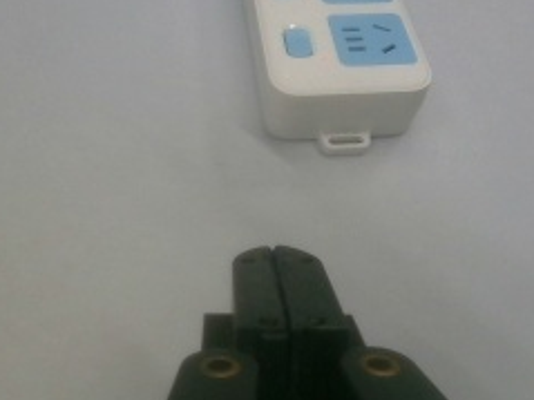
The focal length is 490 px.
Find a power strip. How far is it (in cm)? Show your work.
Position in the image: (342, 70)
Opposite edges: (258, 70), (430, 70)
Span in pixels = 430 - 258 = 172 px
Actual span ~ 7.4 cm
Depth = focal length * actual span / span in pixels = 490 * 7.4 / 172 = 21.1 cm
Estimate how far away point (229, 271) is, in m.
0.190
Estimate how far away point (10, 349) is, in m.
0.171
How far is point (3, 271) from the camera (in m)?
0.186
